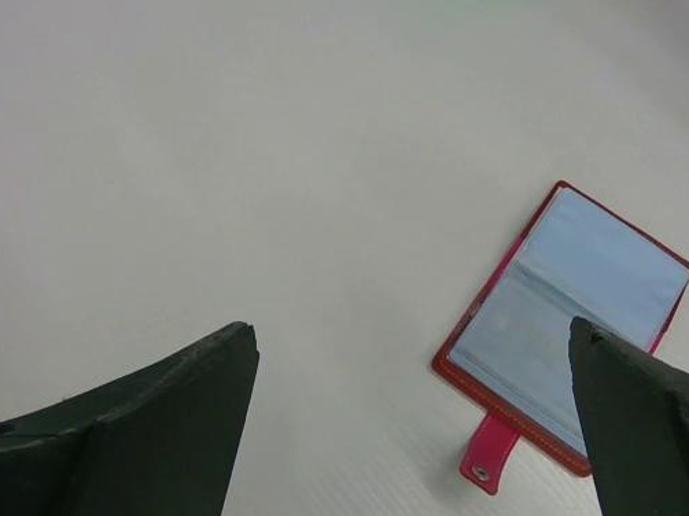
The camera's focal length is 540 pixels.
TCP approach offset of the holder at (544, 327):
9 cm
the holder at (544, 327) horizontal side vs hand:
right
